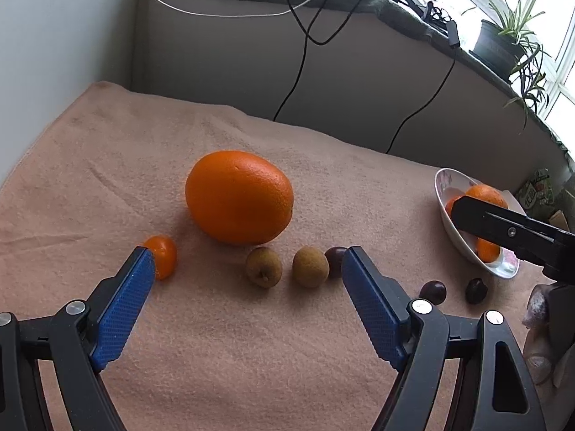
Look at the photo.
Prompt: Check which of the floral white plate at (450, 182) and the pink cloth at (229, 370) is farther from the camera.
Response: the floral white plate

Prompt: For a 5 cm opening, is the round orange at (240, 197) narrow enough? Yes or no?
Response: no

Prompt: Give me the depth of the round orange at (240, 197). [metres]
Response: 0.170 m

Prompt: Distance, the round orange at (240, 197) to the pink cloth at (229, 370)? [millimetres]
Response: 106 mm

